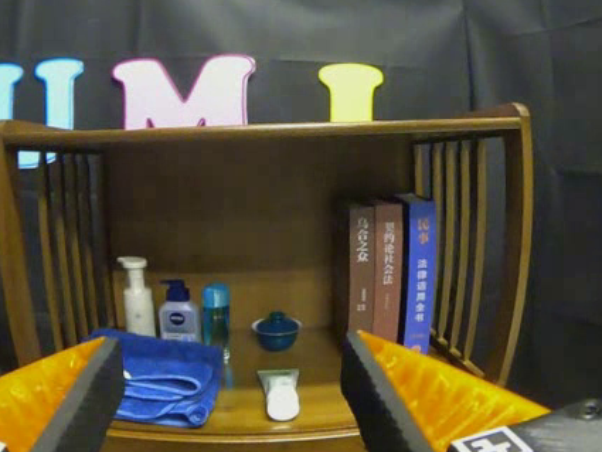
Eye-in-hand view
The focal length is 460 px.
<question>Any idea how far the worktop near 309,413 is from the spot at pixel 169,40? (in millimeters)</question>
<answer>964 mm.</answer>
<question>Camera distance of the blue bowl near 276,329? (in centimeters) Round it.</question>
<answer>70 cm.</answer>
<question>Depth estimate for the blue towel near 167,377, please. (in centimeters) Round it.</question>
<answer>50 cm.</answer>
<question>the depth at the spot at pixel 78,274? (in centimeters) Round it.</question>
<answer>61 cm.</answer>
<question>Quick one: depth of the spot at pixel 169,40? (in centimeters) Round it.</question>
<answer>100 cm.</answer>
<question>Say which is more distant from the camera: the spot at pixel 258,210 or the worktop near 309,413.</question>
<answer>The spot at pixel 258,210.</answer>
